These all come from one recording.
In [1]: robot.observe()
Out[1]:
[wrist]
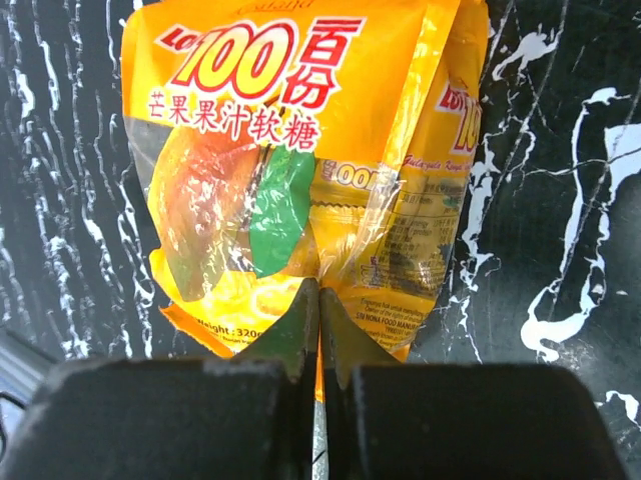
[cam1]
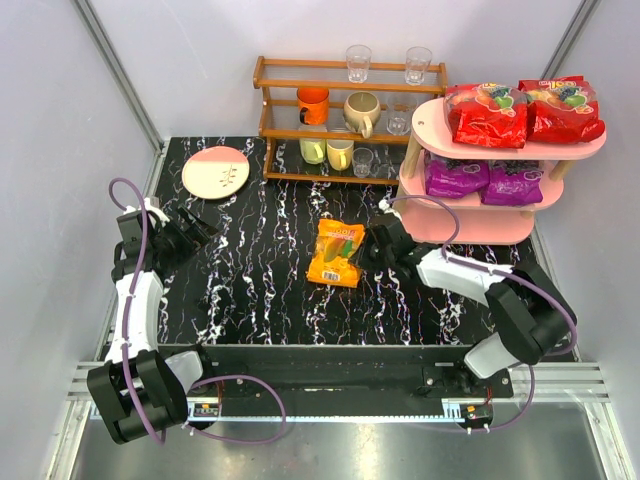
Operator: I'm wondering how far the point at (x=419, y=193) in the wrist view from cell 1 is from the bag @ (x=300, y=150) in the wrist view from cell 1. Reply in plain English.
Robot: I'd say 4.1 centimetres.
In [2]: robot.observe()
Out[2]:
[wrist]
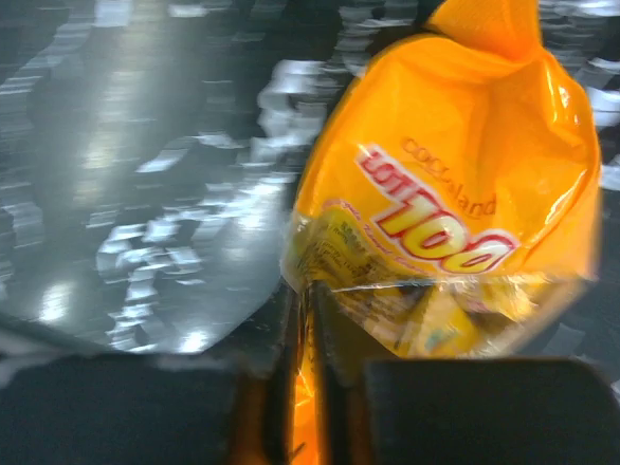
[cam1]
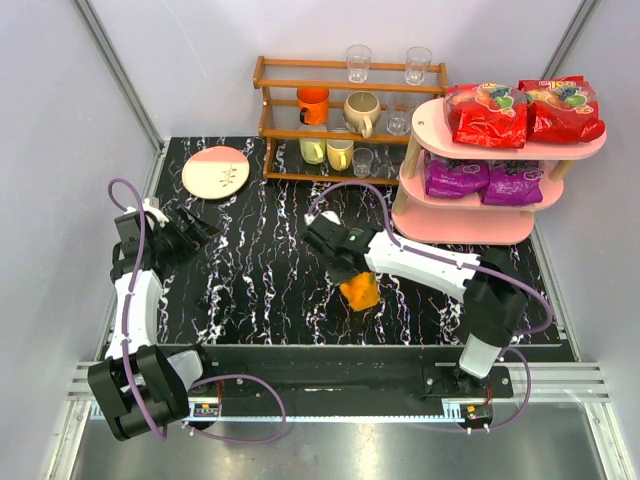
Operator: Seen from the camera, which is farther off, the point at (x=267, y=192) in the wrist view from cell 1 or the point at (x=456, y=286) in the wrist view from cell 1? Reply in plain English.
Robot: I think the point at (x=456, y=286) in the wrist view from cell 1.
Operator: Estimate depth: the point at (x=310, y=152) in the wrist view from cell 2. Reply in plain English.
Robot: About 21.6 centimetres.
